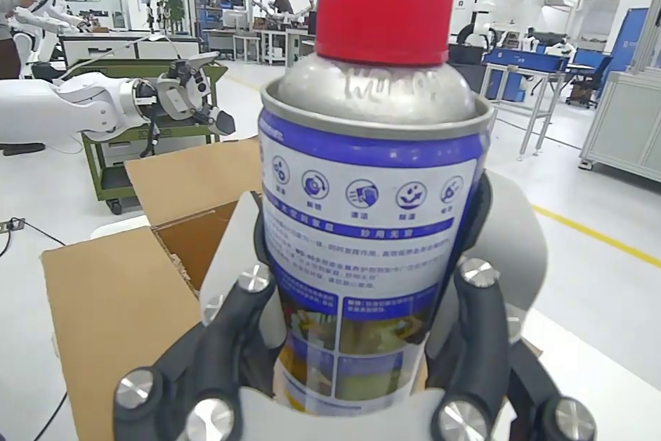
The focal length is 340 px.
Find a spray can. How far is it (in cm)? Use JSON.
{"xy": [374, 136], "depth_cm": 7.0}
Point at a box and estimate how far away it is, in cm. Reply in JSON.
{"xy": [121, 293], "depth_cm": 33.1}
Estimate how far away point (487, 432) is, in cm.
5.5
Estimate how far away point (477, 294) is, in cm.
7.9
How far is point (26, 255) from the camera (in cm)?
137.6
